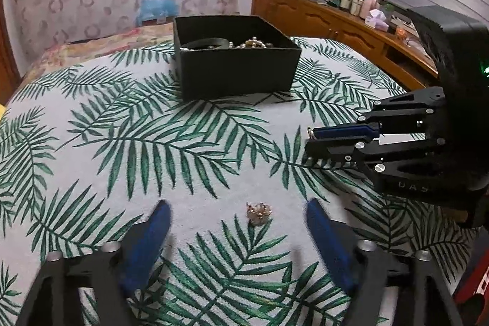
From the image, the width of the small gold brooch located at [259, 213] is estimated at 0.7 in.
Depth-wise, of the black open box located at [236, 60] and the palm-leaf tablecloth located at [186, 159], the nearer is the palm-leaf tablecloth.
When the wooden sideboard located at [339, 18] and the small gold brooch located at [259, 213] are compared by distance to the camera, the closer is the small gold brooch.
